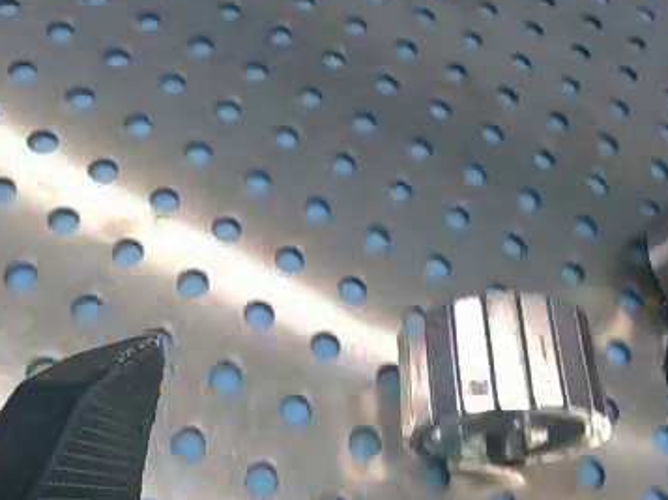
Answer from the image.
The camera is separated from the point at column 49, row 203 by 16.5 centimeters.
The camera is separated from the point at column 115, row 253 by 16.4 centimeters.
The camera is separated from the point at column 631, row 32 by 24.5 centimeters.
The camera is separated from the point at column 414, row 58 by 21.6 centimeters.
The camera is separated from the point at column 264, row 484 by 14.5 centimeters.
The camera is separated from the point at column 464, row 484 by 15.4 centimeters.
